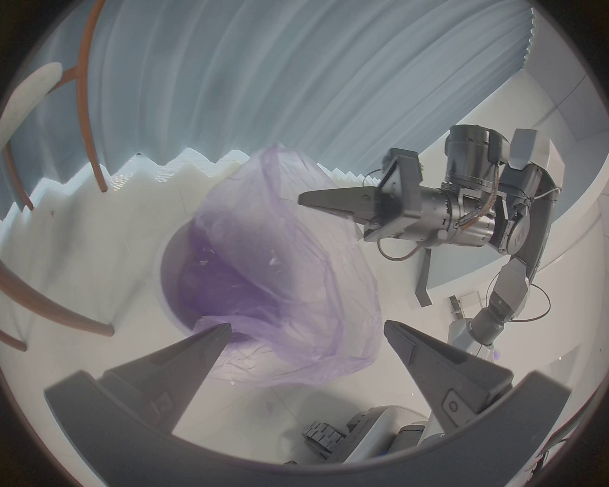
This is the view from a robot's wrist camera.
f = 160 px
Q1. Tell me: point x=356, y=153 or point x=366, y=119, which is nearer the camera?
A1. point x=366, y=119

Q2. Depth comparison between point x=202, y=145 and point x=300, y=127: which is farther?
A2. point x=300, y=127

Q3. how far past point x=317, y=125 is point x=371, y=129, depth-wise
Report lengths in cm.
A3. 14.6 centimeters

Q4. Find the depth of point x=282, y=133. Report lengths in cm.
A4. 63.9 centimeters

Q5. From point x=300, y=127, how far is point x=282, y=133, in cm?
A5. 8.5 centimeters

